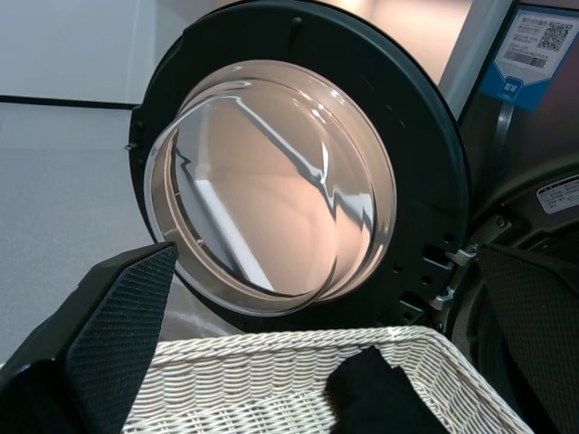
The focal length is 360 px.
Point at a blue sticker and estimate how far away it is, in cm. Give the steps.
Location: (533, 45)
Edge pixels: (503, 39), (558, 67)
Apparent size = √((558 - 503)² + (67 - 39)²) = 62 px
Actual size ≈ 5.6 cm
Depth = focal length · actual size / apparent size = 360 · 5.6 / 62 = 32.5 cm
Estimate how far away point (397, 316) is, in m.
0.415
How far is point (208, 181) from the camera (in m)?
0.406
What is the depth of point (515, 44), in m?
0.316
